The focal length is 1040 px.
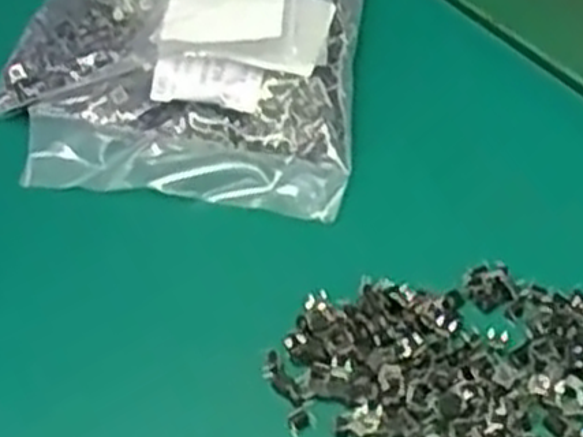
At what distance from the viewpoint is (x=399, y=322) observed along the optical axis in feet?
1.17

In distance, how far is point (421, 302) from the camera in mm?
360

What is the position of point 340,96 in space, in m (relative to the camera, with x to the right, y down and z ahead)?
(0.020, -0.050, 0.426)

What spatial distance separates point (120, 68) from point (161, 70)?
0.056 ft

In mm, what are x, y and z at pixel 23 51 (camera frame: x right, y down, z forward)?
(-114, -71, 440)

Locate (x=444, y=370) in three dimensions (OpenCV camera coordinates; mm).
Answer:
(50, 49, 344)

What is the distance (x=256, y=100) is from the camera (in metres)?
0.42

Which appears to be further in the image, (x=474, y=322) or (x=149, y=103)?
(x=149, y=103)

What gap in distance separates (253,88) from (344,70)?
0.132 feet

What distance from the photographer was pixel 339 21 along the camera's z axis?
1.463ft

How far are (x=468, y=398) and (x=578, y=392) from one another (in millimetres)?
35

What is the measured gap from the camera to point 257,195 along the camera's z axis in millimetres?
409

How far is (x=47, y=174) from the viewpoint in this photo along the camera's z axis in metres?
0.42

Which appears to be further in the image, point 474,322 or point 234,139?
point 234,139

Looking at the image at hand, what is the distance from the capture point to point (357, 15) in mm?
464

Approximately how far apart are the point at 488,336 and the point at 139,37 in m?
0.19

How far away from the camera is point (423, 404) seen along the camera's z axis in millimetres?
337

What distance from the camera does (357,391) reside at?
34.3cm

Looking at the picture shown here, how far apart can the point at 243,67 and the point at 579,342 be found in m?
0.17

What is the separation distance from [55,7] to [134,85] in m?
0.07

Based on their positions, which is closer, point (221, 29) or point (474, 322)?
point (474, 322)
